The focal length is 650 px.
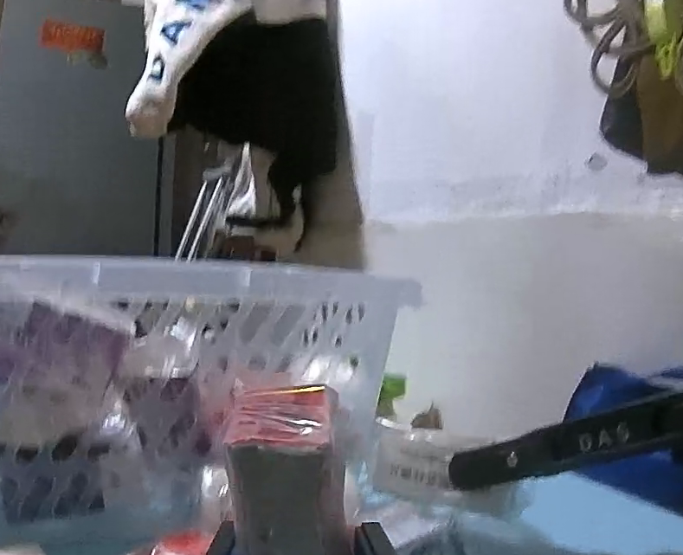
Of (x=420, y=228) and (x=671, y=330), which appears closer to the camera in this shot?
(x=671, y=330)

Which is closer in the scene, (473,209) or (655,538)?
(655,538)

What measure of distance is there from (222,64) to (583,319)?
34.43 inches

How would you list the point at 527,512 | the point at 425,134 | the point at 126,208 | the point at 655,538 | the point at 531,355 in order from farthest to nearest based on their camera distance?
the point at 126,208
the point at 425,134
the point at 531,355
the point at 527,512
the point at 655,538

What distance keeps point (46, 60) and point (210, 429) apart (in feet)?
8.697

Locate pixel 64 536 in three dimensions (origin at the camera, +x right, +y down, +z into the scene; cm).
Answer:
(-12.8, 11.6, 26.1)

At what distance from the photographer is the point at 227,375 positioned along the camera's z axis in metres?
0.291

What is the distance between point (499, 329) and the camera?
104.6 cm

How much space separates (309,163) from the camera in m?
1.439

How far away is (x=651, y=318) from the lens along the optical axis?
0.796m

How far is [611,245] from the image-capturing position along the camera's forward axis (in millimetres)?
860

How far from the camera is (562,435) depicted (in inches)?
8.70

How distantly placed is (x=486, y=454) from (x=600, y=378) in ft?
1.983

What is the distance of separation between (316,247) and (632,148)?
101.5 centimetres

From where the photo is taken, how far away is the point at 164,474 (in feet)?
0.928

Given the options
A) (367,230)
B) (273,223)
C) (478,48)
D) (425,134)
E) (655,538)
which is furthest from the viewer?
(273,223)

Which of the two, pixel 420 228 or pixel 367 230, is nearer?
pixel 420 228

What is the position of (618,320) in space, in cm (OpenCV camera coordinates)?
(38.7, 4.8, 84.4)

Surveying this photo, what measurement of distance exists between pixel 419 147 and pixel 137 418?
1051 mm

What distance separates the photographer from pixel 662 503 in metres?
0.592

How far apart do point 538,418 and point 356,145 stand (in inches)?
29.33

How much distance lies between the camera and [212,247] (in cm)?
191.3

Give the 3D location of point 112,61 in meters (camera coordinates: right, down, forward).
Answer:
(-0.971, -0.976, 2.599)
